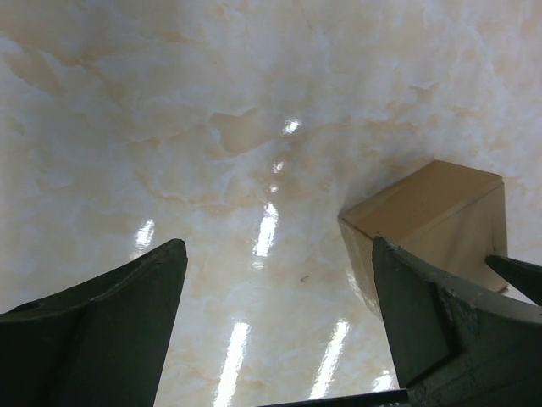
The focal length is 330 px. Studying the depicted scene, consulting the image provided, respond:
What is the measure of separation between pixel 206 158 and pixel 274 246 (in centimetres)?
8.6

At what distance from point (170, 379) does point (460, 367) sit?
0.820ft

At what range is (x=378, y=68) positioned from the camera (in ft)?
0.77

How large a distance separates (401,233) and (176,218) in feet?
0.49

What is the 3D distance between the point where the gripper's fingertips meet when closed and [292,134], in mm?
105

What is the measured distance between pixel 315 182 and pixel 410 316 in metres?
0.15

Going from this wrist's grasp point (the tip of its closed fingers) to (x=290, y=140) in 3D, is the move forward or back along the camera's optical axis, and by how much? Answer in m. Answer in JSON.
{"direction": "forward", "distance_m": 0.080}

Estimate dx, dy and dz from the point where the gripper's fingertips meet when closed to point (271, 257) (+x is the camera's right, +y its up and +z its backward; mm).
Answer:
(-4, -22, -108)

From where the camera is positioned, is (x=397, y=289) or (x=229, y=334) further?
(x=229, y=334)

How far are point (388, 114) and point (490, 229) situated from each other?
0.372 ft

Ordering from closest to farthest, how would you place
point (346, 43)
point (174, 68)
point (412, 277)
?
point (412, 277)
point (174, 68)
point (346, 43)

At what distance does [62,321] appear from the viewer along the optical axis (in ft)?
0.21

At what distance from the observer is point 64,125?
182mm

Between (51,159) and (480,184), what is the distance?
0.898ft

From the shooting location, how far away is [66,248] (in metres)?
0.20

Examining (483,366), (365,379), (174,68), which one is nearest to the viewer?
(483,366)

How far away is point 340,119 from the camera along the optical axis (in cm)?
23.7

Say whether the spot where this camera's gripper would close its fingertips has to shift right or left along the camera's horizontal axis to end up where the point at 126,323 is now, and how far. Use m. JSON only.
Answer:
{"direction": "left", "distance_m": 0.043}

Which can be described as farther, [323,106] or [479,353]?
[323,106]

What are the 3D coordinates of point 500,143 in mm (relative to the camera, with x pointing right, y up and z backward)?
(207, 55, -300)

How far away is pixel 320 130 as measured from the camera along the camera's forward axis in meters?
0.23

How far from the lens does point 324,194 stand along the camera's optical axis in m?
0.25

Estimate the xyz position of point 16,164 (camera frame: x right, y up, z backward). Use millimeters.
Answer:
(-143, 22, -180)

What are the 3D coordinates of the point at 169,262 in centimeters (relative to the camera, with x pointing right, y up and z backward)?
(-4.0, -2.2, -12.7)

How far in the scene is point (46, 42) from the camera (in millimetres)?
167

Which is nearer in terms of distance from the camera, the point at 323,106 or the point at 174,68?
the point at 174,68

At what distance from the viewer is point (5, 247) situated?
192mm
